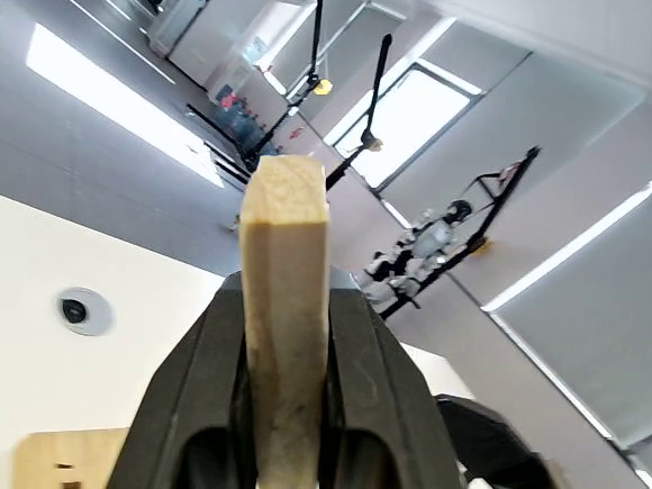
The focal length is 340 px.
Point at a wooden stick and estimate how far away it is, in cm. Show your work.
Pixel: (300, 336)
Edges: (245, 322), (327, 322)
Size in the image = 327 − 245 = 82 px
Real size ≈ 1.4 cm
Distance = focal length × real size ÷ size in the image = 340 × 1.4 ÷ 82 = 5.8 cm
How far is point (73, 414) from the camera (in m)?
0.281
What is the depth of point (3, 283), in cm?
31.4
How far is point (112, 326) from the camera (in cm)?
36.7
